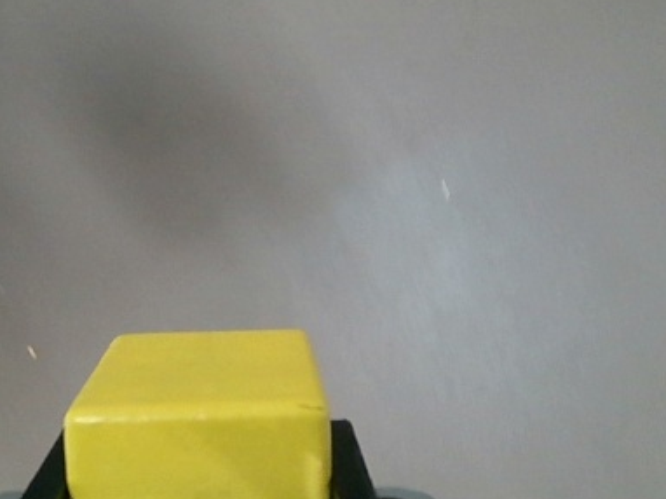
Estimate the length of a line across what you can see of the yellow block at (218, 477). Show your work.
True span ~ 5.0 cm
Endpoints: (68, 477), (328, 477)
Apparent span = 328 - 68 = 260 px
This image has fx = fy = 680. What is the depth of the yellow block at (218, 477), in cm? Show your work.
Distance = focal length * true span / apparent span = 680 * 5.0 / 260 = 13.1 cm
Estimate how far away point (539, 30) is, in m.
0.38
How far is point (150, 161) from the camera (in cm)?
41.0
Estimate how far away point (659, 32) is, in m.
0.38
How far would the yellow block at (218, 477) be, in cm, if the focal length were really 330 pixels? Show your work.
Distance = focal length * true span / apparent span = 330 * 5.0 / 260 = 6.3 cm
